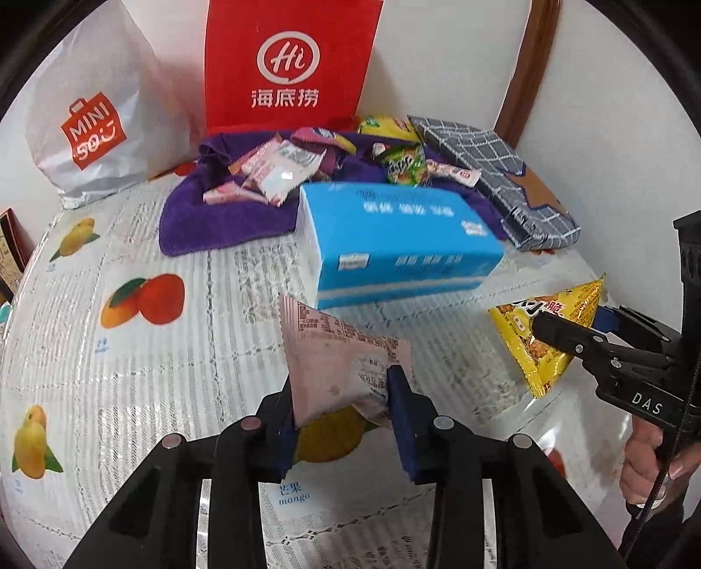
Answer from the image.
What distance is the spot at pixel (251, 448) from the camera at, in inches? 2.6 in
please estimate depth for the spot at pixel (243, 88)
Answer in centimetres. 25.7 cm
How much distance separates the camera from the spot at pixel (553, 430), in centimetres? 15.6 cm
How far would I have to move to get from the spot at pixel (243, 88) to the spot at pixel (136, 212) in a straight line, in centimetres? 21.6 cm
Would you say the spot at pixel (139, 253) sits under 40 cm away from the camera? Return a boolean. true
